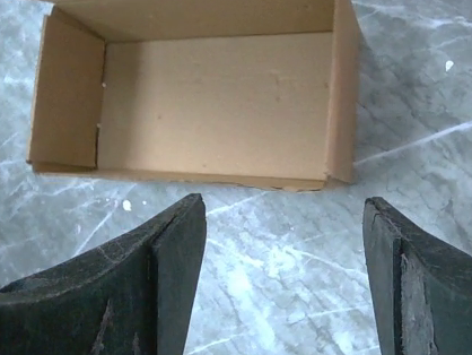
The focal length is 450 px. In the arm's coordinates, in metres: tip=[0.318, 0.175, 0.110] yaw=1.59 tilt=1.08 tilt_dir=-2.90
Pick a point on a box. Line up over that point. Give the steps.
Box: pixel (198, 53)
Spot straight below the gripper: (366, 208)
Offset right in the image ~ -0.104 m
Offset up in the image ~ 0.098 m
Image right, in the arm's axes = (cos(yaw), sin(yaw)) = (cos(1.59), sin(1.59)) = (-0.019, 1.000)
Image up, in the arm's axes = (-sin(yaw), cos(yaw)) = (-1.000, -0.019)
Move = offset right * image right + offset up * image up = -0.104 * (-0.019, 1.000) + 0.098 * (-1.000, -0.019) = (-0.096, -0.106) m
Target = tip + move = (0.318, 0.175) + (-0.096, -0.106) = (0.222, 0.069) m
Length of the move = sqrt((-0.096)**2 + (-0.106)**2) = 0.143 m
Lined up to begin with (within 0.02 m)? 0.143 >= 0.02, so no
